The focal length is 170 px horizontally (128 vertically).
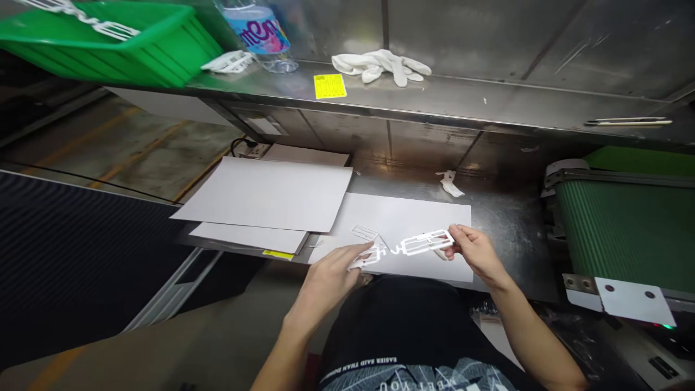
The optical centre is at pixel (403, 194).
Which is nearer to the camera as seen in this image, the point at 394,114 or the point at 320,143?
the point at 394,114

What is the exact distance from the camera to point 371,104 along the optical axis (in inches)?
11.50

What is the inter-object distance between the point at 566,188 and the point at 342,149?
0.74 meters

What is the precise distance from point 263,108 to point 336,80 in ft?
1.16

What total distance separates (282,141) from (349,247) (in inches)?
26.21

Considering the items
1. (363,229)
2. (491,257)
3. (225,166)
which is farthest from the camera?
(225,166)

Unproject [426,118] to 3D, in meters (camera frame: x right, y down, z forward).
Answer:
(0.039, -0.175, 0.298)

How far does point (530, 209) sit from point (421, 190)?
1.364ft

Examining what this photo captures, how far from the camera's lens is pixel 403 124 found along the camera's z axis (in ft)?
1.62

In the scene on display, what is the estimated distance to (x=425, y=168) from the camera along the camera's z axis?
2.274 ft

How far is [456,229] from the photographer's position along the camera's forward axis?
1.000ft

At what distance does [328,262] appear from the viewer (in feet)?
0.88

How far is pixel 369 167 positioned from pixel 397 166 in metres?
0.11

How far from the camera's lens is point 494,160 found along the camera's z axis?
0.71 meters

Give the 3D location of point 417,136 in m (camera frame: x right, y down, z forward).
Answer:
(0.042, -0.237, 0.525)

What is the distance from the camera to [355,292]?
497 millimetres

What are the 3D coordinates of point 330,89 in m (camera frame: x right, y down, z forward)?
(-0.129, -0.249, 0.304)

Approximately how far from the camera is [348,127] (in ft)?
1.73

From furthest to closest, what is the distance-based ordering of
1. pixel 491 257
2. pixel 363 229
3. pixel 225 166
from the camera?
pixel 225 166, pixel 363 229, pixel 491 257

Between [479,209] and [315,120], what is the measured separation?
66.0cm

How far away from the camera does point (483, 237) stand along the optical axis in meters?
0.30

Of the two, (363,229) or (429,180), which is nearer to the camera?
(363,229)
